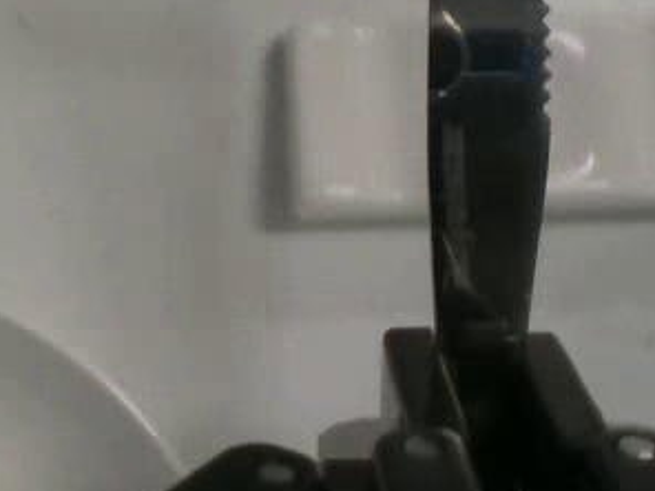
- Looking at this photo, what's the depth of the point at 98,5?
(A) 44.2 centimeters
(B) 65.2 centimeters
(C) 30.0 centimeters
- C
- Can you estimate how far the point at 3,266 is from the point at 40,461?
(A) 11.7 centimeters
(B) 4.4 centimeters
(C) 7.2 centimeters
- B
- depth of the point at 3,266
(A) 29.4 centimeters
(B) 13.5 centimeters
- A
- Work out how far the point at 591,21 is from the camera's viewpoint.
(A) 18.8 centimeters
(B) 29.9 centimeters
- B
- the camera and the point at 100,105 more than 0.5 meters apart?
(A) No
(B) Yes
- A
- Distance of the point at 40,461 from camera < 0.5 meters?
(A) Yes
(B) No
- A
